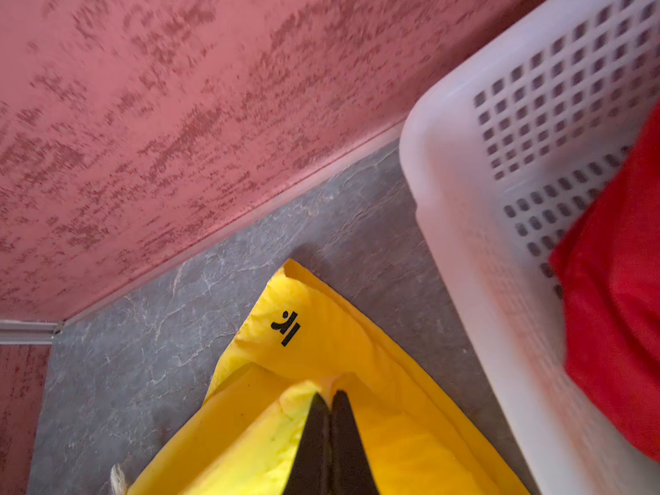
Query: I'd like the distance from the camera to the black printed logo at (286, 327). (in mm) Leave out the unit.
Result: 299
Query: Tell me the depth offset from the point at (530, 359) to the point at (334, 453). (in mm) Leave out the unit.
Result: -60
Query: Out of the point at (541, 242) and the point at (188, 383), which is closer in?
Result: point at (541, 242)
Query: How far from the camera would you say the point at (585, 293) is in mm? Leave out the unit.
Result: 160
